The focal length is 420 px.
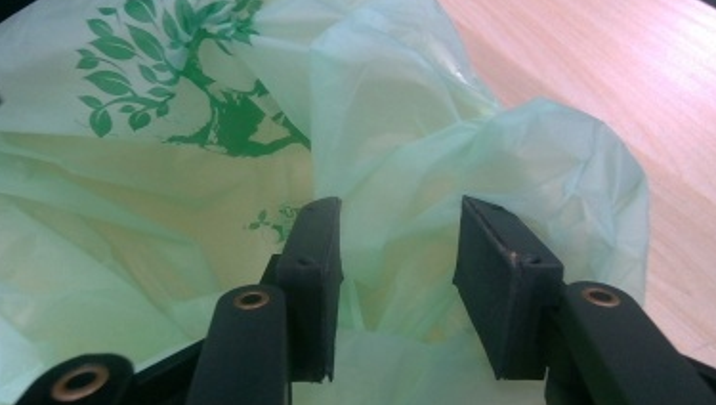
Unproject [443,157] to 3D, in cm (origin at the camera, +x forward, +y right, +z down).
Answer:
(11.4, 2.4, -1.2)

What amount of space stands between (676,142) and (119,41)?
29.1 centimetres

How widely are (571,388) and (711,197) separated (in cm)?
23.8

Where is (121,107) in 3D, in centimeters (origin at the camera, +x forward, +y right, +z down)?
(10.9, -6.2, -2.5)

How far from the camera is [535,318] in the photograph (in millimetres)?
75

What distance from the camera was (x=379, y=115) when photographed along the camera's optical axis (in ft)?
0.39

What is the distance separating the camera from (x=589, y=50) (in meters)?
0.28

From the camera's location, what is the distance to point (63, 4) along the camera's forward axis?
96mm

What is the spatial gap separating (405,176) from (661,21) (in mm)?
272

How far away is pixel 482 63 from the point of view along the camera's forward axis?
11.20 inches

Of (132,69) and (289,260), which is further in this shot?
(132,69)

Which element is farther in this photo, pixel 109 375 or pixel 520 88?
pixel 520 88

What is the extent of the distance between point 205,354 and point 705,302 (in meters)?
0.26

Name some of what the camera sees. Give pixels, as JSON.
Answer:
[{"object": "bag", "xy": [195, 161]}]

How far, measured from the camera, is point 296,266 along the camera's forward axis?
73mm

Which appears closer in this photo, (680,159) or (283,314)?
(283,314)

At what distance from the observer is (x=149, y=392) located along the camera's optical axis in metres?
0.06

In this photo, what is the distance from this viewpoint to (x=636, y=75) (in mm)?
265
